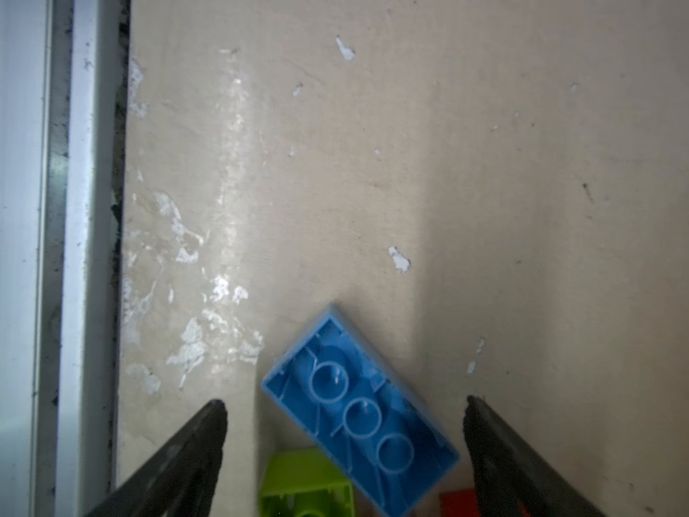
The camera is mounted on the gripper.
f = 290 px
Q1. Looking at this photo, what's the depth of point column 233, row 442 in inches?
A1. Around 4.7 inches.

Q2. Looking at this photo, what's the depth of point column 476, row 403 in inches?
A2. Around 3.6 inches.

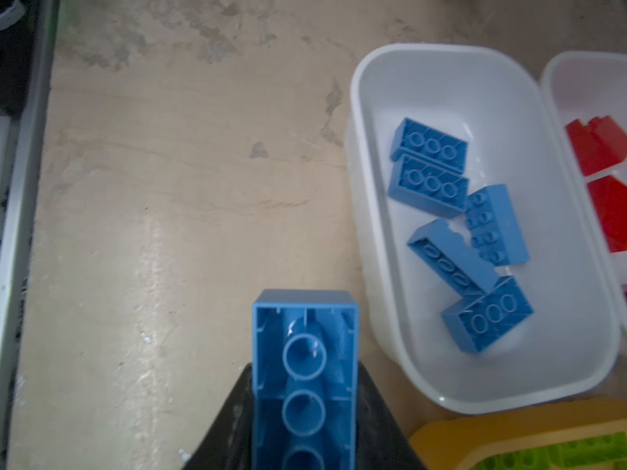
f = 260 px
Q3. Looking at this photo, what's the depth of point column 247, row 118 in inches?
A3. Around 9.7 inches.

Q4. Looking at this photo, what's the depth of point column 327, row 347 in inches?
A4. Around 3.5 inches.

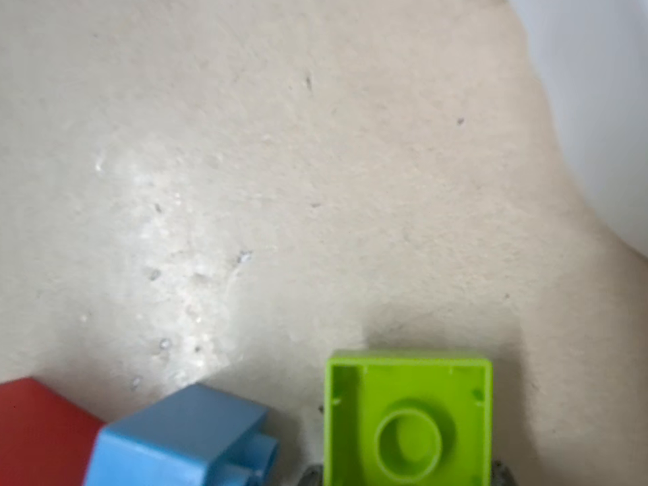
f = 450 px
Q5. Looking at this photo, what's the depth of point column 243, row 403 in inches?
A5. Around 4.3 inches.

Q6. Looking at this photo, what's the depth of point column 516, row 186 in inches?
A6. Around 4.0 inches.

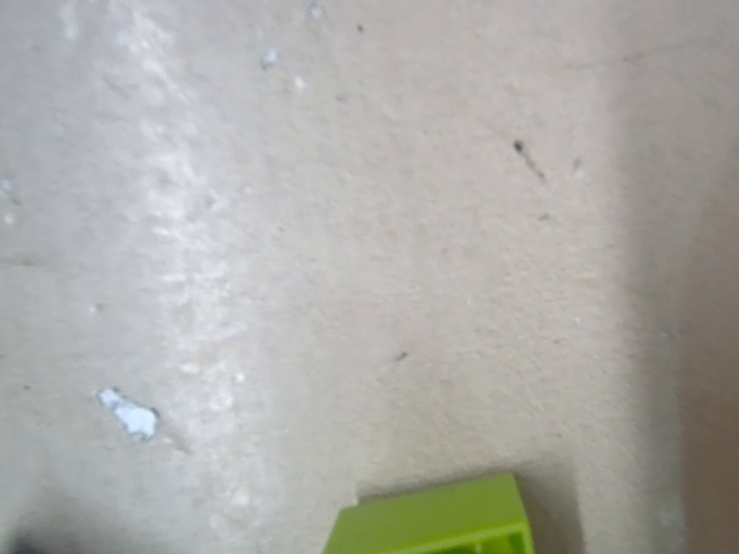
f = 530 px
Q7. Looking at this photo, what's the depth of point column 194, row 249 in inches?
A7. Around 4.0 inches.

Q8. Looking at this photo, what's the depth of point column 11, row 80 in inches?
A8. Around 4.1 inches.

